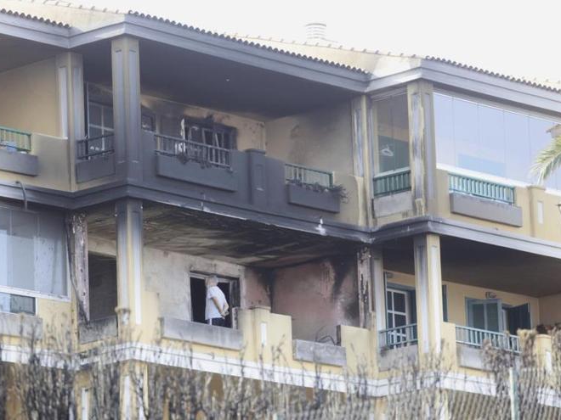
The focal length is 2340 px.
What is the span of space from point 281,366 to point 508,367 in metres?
8.28

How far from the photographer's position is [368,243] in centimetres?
4192

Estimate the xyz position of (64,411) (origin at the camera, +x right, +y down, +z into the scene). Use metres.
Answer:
(-2.81, 2.61, 30.35)

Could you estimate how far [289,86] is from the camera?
41.8m

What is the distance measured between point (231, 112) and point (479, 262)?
17.9 ft

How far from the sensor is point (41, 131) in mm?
39151

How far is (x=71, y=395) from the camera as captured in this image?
3062cm

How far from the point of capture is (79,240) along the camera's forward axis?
3872 cm

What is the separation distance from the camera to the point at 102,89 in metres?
40.5

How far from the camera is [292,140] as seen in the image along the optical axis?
143ft

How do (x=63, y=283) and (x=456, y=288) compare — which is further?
(x=456, y=288)

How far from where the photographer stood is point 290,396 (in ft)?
113

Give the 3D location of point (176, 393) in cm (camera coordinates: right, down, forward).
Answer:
(-136, 240, 3055)

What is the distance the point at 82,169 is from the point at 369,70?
639 centimetres

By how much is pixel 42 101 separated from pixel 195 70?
284 cm

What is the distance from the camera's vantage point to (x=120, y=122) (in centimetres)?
3832

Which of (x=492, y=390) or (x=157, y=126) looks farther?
(x=157, y=126)

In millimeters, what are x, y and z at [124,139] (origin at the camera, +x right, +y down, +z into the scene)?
(-2549, -1153, 38228)

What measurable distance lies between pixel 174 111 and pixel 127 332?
33.6 feet

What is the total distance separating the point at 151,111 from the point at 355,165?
12.8 feet

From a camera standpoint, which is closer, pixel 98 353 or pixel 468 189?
pixel 98 353
